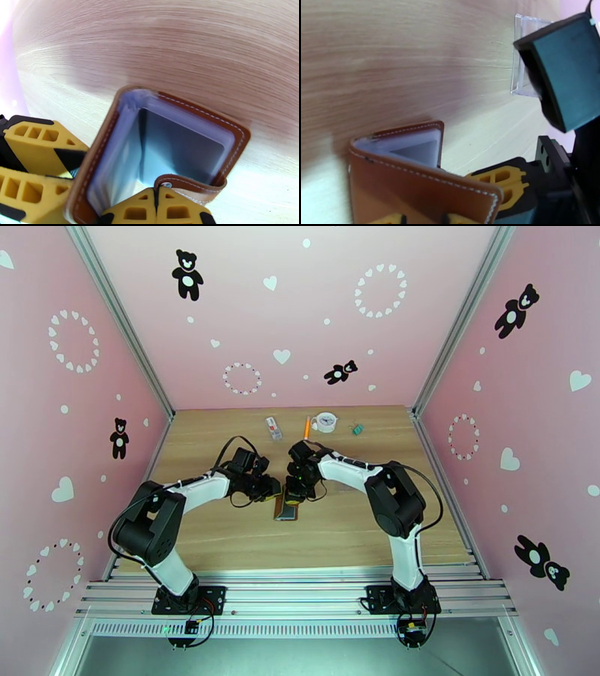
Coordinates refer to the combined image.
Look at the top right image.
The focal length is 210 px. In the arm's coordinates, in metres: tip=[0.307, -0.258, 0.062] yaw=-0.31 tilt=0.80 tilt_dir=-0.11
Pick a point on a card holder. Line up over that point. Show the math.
Card holder: at (419, 187)
Where the gripper would land: (425, 220)
Error right in the picture ≈ 0.002 m
Error up in the picture ≈ 0.017 m
Picture right, in the arm's axes = (cos(yaw), sin(yaw)) = (cos(-0.31), sin(-0.31)) = (0.952, -0.305)
Picture up, in the arm's axes = (-sin(yaw), cos(yaw)) = (0.305, 0.952)
Move = error right × picture right + error up × picture up = 0.002 × (0.952, -0.305) + 0.017 × (0.305, 0.952) = (0.007, 0.016) m
New position = tip + move = (0.307, -0.258) + (0.007, 0.016) = (0.314, -0.242) m
Distance to move = √(0.007² + 0.016²) = 0.017 m
Lined up to begin with (within 0.02 m)? 0.017 < 0.02, so yes
